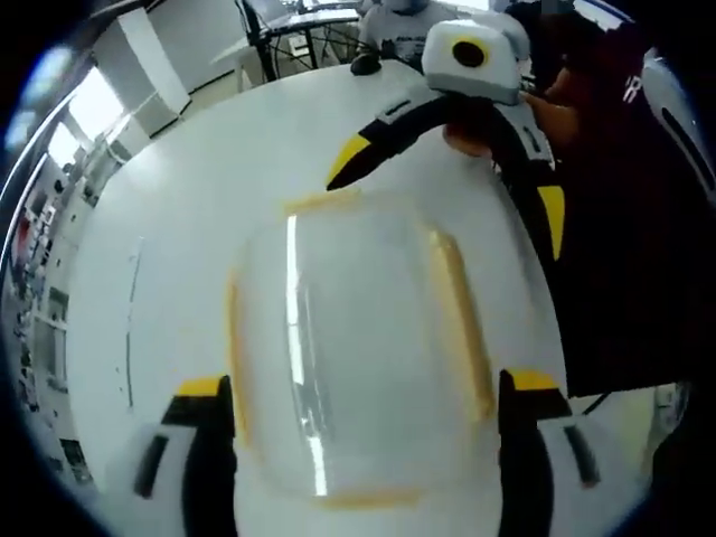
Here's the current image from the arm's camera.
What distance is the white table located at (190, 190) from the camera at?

30.8 cm.

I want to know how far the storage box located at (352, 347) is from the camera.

19.8 cm.

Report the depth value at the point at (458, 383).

17.6 cm.

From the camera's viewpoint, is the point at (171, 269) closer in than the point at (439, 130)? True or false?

True.

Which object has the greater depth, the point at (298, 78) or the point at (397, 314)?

The point at (298, 78).

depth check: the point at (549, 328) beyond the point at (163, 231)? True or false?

False.

